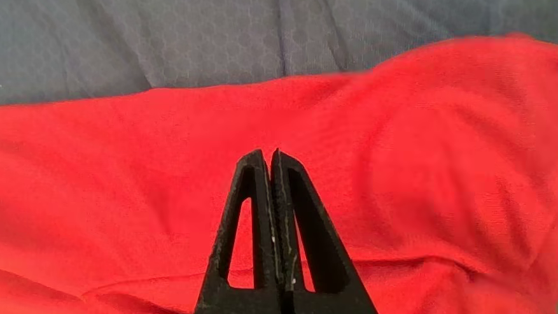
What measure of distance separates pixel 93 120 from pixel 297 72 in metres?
0.114

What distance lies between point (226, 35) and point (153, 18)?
0.041 m

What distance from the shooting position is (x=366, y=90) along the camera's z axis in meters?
0.180

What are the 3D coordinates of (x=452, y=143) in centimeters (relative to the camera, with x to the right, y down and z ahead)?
(6.5, -0.5, 16.4)

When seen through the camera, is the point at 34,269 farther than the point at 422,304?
Yes

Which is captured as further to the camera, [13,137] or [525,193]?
[13,137]

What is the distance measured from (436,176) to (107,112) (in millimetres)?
166

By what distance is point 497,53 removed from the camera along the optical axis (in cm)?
16.2

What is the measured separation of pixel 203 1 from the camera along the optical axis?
20.7 cm

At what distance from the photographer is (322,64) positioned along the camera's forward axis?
198 millimetres

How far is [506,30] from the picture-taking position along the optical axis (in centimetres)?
17.7

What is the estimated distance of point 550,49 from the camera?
158 mm

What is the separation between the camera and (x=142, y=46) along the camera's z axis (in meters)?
0.216

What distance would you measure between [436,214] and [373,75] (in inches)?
2.45

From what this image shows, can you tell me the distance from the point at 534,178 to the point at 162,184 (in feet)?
0.530

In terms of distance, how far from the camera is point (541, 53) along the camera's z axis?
15.8 centimetres

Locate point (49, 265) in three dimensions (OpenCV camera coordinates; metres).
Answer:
(-0.130, 0.061, 0.216)

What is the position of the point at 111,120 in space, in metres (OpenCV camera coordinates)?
(-0.091, -0.020, 0.216)

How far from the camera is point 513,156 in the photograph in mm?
162
